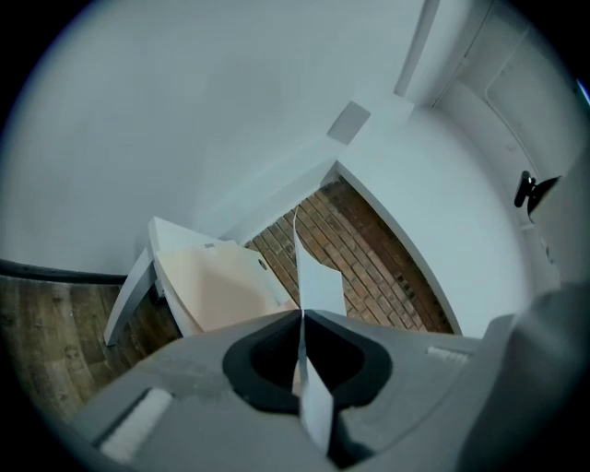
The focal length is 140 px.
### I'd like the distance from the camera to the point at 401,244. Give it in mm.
I'd say 716 mm.

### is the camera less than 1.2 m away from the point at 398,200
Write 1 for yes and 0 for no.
1

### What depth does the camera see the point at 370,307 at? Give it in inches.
Approximately 26.3 in.

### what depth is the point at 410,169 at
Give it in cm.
It's roughly 64.3 cm from the lens.

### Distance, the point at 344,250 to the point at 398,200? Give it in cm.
Somewhere around 39.6 cm.

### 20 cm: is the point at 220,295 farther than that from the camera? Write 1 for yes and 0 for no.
1

